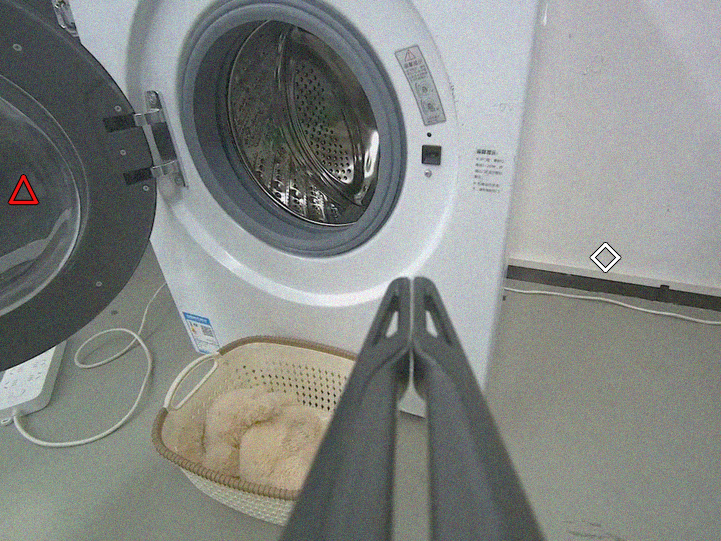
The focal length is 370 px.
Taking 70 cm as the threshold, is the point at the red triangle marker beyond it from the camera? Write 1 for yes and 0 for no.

0

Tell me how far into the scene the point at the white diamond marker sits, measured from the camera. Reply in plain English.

Looks like 85 cm.

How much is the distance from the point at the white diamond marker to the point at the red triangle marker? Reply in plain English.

About 108 cm, straight-line.

